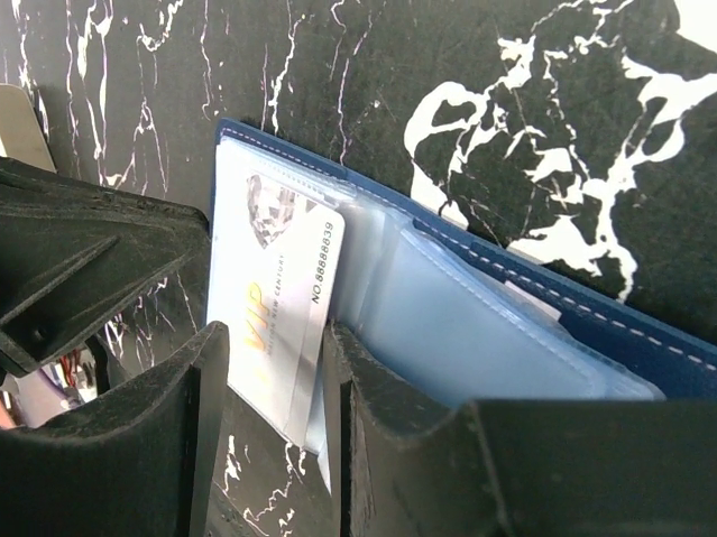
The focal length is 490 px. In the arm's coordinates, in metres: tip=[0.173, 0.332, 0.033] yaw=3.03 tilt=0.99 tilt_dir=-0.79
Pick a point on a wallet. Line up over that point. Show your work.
Wallet: pixel (484, 327)
Spot straight below the gripper: (289, 325)
Error right in the image ≈ 0.061 m
Error up in the image ≈ 0.018 m
Image right, in the arm's axes = (cos(yaw), sin(yaw)) = (cos(3.03), sin(3.03)) = (-0.994, 0.111)
Image up, in the arm's axes = (-sin(yaw), cos(yaw)) = (-0.111, -0.994)
Move = error right × image right + error up × image up = 0.061 × (-0.994, 0.111) + 0.018 × (-0.111, -0.994) = (-0.063, -0.011) m
Target = tip + move = (0.173, 0.332) + (-0.063, -0.011) = (0.110, 0.321) m
Distance to move = √((-0.063)² + (-0.011)²) = 0.064 m
Lined up before the move (within 0.02 m)? 0.064 ≥ 0.02, so no
